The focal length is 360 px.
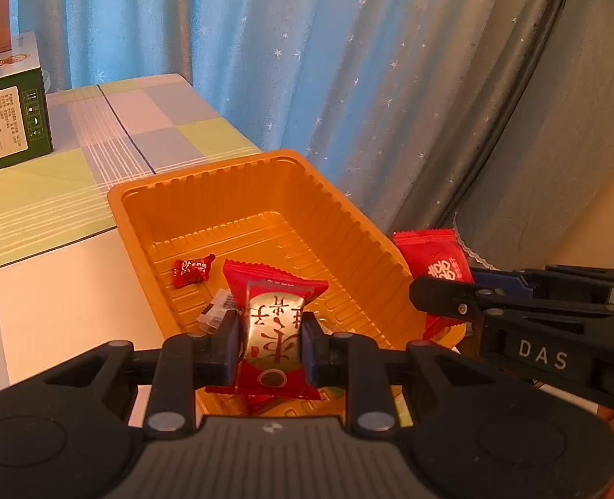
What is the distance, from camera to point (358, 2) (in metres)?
0.718

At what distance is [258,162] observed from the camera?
374 mm

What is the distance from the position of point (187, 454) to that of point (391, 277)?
0.947 feet

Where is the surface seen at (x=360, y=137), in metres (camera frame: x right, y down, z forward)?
(0.169, -0.342, 1.057)

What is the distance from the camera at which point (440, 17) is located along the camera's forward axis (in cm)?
77.4

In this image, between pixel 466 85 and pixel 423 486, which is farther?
pixel 466 85

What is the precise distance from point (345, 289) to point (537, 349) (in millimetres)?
266

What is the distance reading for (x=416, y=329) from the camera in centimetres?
31.0

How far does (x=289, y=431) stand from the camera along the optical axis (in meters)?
0.060

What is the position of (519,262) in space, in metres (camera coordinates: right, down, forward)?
(0.740, 0.054, 1.087)

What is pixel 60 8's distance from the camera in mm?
422

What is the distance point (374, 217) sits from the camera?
1.237 m

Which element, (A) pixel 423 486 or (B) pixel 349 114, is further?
(B) pixel 349 114

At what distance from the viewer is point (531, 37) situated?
81.2 cm

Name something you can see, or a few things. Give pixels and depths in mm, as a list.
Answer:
- checked tablecloth (41, 196): 333 mm
- small red candy (192, 270): 311 mm
- orange tray (195, 184): 337 mm

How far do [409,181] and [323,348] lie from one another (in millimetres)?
1070

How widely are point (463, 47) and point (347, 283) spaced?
0.824 meters

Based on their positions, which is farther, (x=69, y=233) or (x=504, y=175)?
(x=504, y=175)
